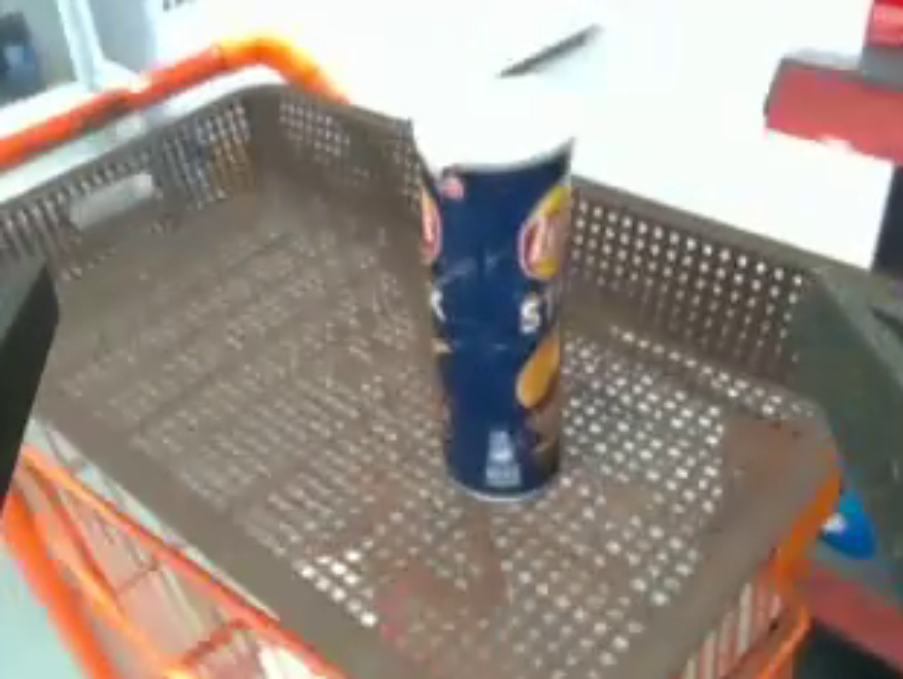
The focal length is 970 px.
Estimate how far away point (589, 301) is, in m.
0.615
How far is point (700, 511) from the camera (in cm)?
47.9
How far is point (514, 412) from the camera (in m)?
0.472
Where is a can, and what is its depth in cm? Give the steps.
Location: (496, 138)
Edge pixels: (430, 295), (561, 283)
Size in the image = sqrt((561 - 430)^2 + (295 - 283)^2) = 132 px
True size ≈ 5.8 cm
Depth = focal length * true size / size in the image = 970 * 5.8 / 132 = 42.6 cm
